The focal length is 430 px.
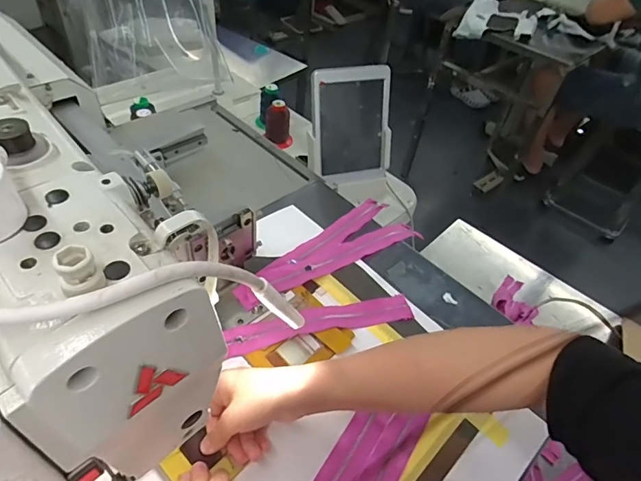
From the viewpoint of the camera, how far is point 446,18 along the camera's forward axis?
1.91 metres

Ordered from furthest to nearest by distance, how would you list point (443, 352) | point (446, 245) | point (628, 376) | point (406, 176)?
point (406, 176) > point (446, 245) > point (443, 352) > point (628, 376)

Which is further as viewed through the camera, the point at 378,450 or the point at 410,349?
the point at 378,450

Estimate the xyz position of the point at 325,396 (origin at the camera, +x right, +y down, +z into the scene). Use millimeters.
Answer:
(5, 130, 362)

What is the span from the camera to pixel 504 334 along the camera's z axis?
34.8 cm

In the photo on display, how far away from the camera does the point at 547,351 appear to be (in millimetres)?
334

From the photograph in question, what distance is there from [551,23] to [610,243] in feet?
3.35

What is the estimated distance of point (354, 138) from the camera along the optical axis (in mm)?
822

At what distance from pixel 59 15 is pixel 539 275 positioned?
7.569ft

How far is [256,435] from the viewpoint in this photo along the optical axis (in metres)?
0.40

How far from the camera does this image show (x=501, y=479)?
0.44 m

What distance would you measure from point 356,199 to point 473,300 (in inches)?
14.29

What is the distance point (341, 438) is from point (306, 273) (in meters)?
0.21

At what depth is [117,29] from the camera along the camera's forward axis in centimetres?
88.4

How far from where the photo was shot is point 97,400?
221 millimetres

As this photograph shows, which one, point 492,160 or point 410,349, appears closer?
point 410,349

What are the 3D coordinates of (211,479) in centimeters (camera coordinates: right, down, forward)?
(-9.0, 19.7, 35.7)

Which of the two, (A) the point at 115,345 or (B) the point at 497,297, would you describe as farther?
(B) the point at 497,297

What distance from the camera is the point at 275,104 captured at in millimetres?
940

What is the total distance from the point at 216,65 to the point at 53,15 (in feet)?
5.33

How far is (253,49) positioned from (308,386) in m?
1.95

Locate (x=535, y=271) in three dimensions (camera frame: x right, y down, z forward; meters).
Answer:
(0.481, 0.070, 0.971)

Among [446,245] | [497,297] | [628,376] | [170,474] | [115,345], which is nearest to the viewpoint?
[115,345]
